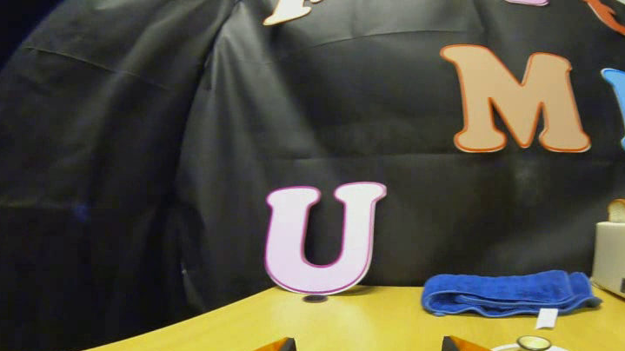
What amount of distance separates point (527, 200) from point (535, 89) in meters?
0.29

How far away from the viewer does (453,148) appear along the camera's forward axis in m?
0.53

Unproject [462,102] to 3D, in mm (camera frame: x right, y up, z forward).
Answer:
(309, 192, 518)

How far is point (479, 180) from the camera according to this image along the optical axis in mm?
503

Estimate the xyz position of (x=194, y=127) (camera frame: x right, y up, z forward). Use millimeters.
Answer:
(-290, 140, 630)

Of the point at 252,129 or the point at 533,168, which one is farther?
the point at 252,129

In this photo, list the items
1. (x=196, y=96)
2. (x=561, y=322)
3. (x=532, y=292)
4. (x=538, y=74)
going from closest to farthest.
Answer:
(x=561, y=322) → (x=532, y=292) → (x=538, y=74) → (x=196, y=96)

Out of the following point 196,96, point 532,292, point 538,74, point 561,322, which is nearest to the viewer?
point 561,322

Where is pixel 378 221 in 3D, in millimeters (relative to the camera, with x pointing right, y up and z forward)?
(145, -114, 594)

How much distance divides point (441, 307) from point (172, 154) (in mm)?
661

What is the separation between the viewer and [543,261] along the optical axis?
41.5 cm

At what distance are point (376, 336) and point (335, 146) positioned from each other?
1.553ft

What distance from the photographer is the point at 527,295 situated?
0.32 meters

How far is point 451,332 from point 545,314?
15.4 cm

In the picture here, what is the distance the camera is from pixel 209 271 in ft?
1.91

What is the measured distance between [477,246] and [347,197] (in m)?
0.32

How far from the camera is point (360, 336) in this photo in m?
0.31

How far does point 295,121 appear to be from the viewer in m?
0.69

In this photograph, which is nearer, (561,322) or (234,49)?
(561,322)

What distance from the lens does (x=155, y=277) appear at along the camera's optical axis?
1.717 feet

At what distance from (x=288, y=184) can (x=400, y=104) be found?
1.096 feet

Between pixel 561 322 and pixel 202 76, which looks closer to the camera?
pixel 561 322

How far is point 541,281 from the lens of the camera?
1.177 ft
